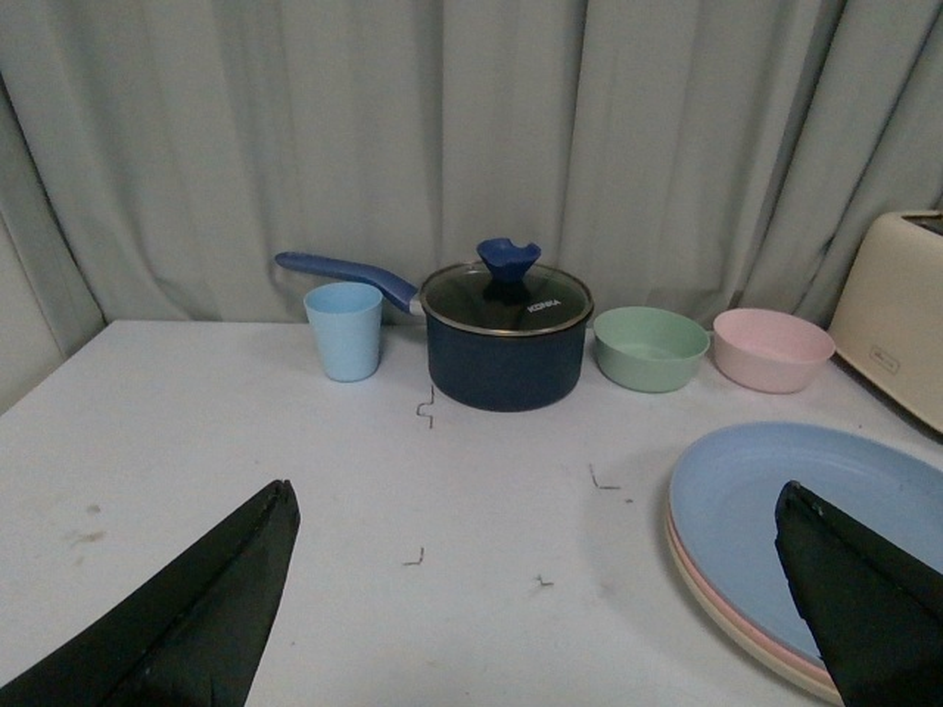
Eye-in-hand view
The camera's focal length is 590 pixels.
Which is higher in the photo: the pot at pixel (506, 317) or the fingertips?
the pot at pixel (506, 317)
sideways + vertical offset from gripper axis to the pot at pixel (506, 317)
right 2.3 cm, then down 16.1 cm
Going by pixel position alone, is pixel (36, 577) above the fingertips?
no
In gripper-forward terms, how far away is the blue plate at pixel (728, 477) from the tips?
27.6 cm
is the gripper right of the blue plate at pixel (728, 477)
no
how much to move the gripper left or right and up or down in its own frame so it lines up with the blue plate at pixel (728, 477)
right 19.5 cm, then down 24.0 cm
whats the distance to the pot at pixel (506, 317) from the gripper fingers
43.3 cm
